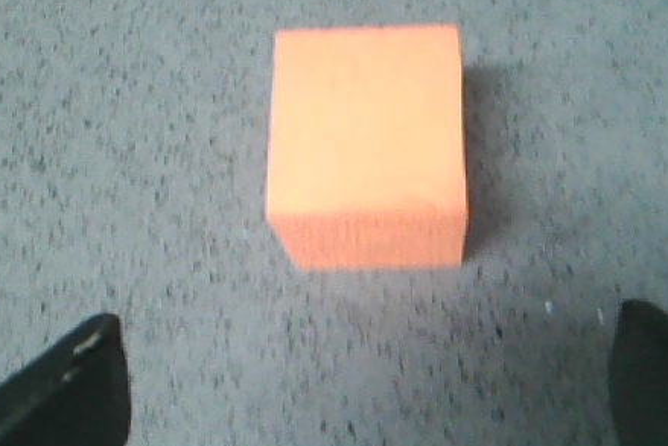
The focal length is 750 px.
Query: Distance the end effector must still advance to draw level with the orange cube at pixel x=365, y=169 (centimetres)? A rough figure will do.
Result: 11 centimetres
